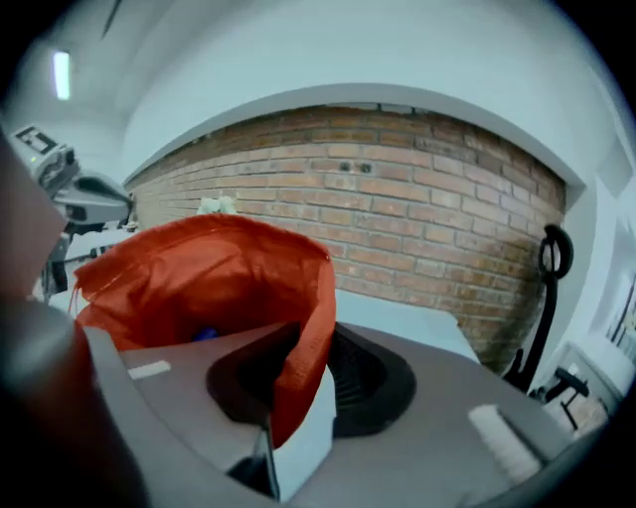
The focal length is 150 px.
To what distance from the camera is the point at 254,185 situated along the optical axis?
1.950 ft

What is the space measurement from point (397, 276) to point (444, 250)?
185 millimetres

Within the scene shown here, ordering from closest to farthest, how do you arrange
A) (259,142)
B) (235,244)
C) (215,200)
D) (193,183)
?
(235,244) < (215,200) < (259,142) < (193,183)

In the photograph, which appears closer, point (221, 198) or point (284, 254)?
point (284, 254)

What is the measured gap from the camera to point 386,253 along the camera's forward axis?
489 millimetres

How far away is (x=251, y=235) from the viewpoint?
0.494 ft

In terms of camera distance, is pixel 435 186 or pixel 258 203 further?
pixel 258 203

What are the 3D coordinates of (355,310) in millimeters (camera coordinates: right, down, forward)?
(125, 183, 448)

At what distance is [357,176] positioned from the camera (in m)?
0.467

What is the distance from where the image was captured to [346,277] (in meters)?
0.551

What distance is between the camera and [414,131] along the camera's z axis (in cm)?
36.7

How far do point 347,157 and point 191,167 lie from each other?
0.938 metres

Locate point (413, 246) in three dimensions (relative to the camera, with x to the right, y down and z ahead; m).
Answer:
(0.329, -0.017, 0.454)

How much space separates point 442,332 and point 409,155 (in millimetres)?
565

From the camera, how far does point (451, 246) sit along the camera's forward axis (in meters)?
0.409

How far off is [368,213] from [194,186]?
0.976 metres

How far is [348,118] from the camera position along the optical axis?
0.424 metres

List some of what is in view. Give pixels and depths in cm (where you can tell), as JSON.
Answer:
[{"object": "red fabric", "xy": [314, 342], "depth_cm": 8.7}, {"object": "blue block", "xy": [203, 334]}]
